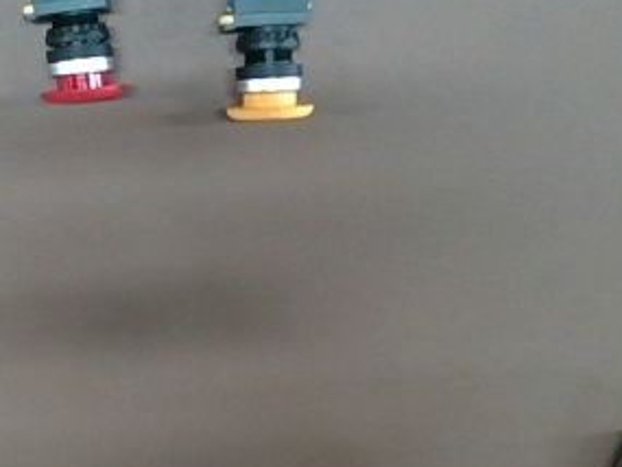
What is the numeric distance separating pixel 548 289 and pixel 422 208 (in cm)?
8.0

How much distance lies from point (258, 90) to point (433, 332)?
0.160 m

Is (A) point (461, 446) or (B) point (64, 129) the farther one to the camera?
(A) point (461, 446)

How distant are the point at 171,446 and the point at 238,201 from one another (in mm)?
137

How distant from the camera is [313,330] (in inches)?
17.21

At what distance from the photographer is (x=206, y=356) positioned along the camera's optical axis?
43.1 cm

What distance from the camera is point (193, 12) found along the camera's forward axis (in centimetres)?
38.6

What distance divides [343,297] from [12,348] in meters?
0.171

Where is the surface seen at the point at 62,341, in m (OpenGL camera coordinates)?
(-0.126, -0.055, -0.416)

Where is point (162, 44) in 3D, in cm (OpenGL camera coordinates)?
(-6.9, 8.7, -38.8)

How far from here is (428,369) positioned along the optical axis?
0.453 metres

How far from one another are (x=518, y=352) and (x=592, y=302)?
1.75 inches

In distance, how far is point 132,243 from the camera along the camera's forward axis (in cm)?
40.9

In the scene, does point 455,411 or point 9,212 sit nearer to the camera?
point 9,212

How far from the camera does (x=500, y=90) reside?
42.1 cm

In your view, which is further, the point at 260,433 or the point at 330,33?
the point at 260,433

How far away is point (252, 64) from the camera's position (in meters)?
0.377

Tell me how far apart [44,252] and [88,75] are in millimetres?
96

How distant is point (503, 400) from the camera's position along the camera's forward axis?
465 mm

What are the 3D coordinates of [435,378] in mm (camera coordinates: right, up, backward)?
(63, -76, -455)

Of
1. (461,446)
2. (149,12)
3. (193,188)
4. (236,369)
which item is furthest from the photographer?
(461,446)

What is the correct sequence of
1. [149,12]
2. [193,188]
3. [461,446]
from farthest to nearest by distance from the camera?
[461,446] > [193,188] > [149,12]

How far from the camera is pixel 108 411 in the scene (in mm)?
430
